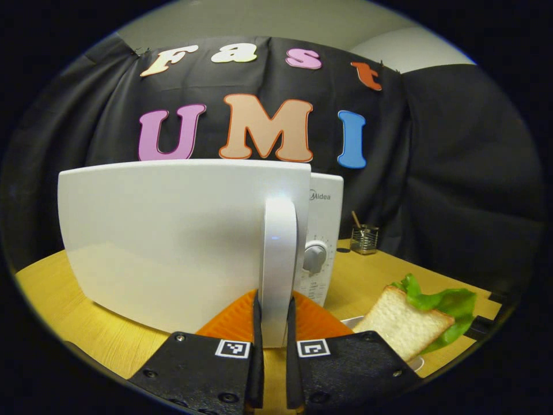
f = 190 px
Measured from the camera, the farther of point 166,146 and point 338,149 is point 338,149.
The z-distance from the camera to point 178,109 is 56.2 cm.
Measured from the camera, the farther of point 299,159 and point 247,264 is point 299,159.
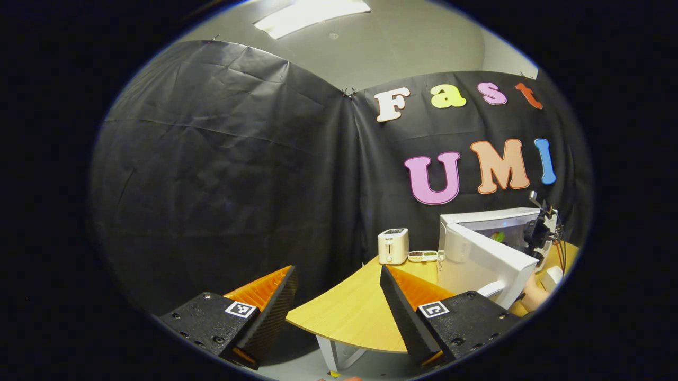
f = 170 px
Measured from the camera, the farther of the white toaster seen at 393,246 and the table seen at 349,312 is the white toaster.
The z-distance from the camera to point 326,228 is 74.6 cm.
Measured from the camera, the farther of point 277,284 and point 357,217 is point 357,217.
